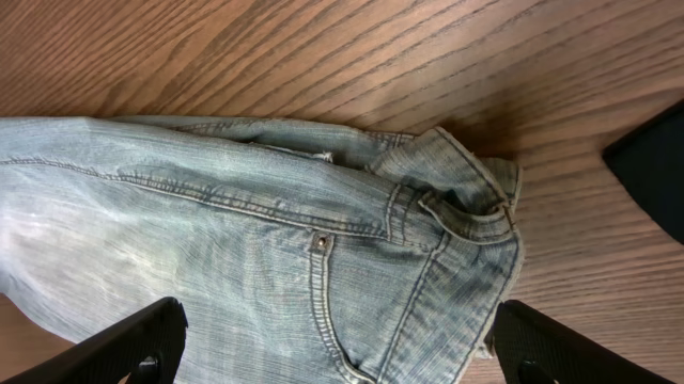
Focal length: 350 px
What's the distance between the gripper's fingertips and the denim at (324, 234)? (Unit: mm)
113mm
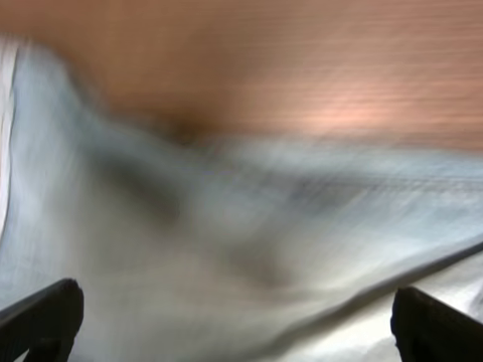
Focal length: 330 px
What's the distance between the gripper's fingertips and the denim at (239, 244)? (Unit: mm)
101mm
